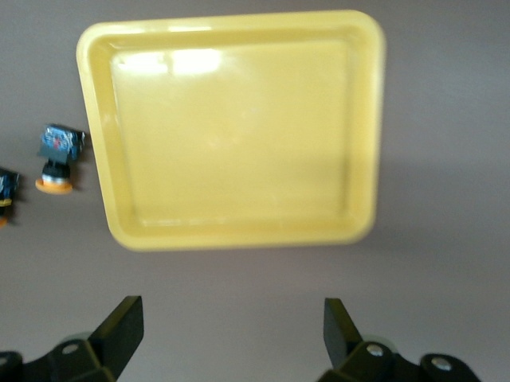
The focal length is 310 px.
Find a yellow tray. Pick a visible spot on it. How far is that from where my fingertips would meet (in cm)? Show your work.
Where the fingertips would meet: at (236, 304), depth ≈ 16.4 cm
Yellow tray: at (234, 123), depth ≈ 38.1 cm
Ahead = object depth − fingertip depth = 38.1 − 16.4 = 21.7 cm
Right of the fingertips ≈ -1.7 cm
Down from the fingertips ≈ -14.4 cm
Straight-line distance = √(ahead² + right² + down²) = √(21.7² + (-1.7)² + (-14.4)²) = 26.1 cm
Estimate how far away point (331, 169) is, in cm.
39.7
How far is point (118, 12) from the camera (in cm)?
34.9
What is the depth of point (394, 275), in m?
0.436
